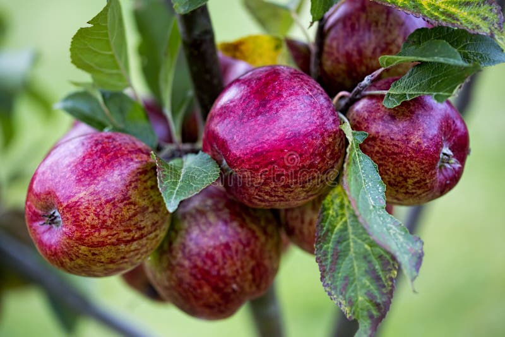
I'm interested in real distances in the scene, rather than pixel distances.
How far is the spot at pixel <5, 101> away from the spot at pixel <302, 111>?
about 13.1 in
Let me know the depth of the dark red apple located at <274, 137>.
about 15.7 in
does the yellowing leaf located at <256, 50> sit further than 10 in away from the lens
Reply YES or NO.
YES
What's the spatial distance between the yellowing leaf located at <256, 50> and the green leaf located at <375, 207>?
about 6.6 in
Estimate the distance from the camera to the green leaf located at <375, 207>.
about 14.7 in
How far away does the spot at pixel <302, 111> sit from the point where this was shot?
about 15.7 in
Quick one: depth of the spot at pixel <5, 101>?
about 25.6 in
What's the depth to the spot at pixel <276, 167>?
about 15.7 in
